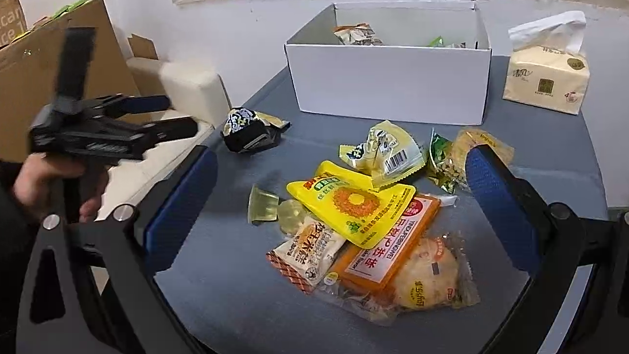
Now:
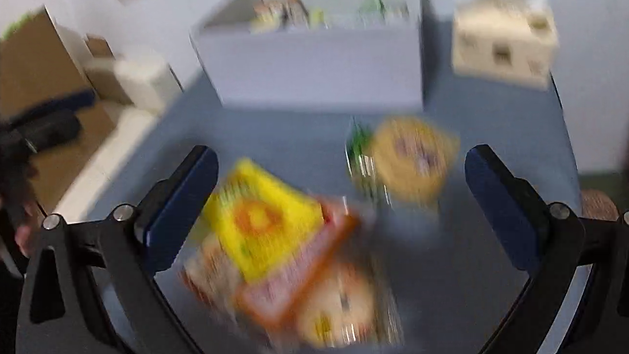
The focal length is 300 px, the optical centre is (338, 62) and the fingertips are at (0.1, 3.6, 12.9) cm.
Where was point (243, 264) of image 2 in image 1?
[349, 238]
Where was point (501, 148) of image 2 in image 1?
[543, 162]
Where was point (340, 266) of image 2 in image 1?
[429, 243]
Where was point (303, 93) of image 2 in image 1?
[382, 104]
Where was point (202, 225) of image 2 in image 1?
[294, 209]
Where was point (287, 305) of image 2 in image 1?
[389, 272]
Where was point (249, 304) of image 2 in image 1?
[352, 273]
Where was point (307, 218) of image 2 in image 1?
[400, 202]
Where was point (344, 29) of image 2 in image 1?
[424, 51]
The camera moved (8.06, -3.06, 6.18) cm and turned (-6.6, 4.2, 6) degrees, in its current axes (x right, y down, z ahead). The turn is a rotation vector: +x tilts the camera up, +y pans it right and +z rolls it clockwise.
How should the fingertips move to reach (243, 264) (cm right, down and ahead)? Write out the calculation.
In image 1: (349, 238)
Lens distortion: too large to triangulate
Depth by eye ≈ 19.6 cm
Right of the camera ≈ -7.8 cm
Down from the camera ≈ 16.5 cm
From the fingertips = (right, down, depth) - fingertips = (-7.8, 16.5, 19.6) - (0.1, 3.6, 12.9) = (-7.9, 12.9, 6.7) cm
Between the fingers? no
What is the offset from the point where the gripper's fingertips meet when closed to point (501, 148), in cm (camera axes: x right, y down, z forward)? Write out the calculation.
In image 1: (543, 162)
Lens distortion: too large to triangulate
Depth by eye ≈ 26.9 cm
Right of the camera ≈ 16.9 cm
Down from the camera ≈ 9.0 cm
From the fingertips = (right, down, depth) - fingertips = (16.9, 9.0, 26.9) - (0.1, 3.6, 12.9) = (16.8, 5.4, 14.0) cm
Between the fingers? no
